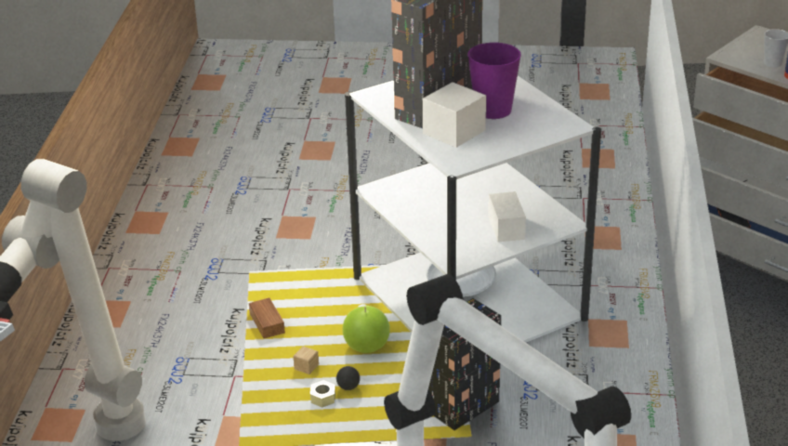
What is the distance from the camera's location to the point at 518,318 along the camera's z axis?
2424mm

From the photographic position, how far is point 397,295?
8.158 feet

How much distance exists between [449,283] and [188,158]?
1.261m

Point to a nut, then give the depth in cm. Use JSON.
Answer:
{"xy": [322, 394], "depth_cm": 224.3}

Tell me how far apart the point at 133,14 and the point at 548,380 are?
1.473 m

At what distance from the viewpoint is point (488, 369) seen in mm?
2187

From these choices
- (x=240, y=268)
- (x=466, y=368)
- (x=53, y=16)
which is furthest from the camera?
(x=53, y=16)

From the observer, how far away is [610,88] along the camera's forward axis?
3.141m

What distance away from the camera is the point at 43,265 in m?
1.969

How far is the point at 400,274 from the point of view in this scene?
8.338 ft

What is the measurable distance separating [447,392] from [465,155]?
14.64 inches

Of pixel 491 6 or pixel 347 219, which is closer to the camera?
pixel 347 219

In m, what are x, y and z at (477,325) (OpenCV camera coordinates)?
(0.106, 0.131, 1.765)

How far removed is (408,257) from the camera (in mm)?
2586

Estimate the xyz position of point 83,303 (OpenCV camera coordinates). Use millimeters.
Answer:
(-458, 118, 2035)

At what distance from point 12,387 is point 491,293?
84.3 centimetres

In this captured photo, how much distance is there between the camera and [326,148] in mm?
2947

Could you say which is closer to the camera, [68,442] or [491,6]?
[68,442]
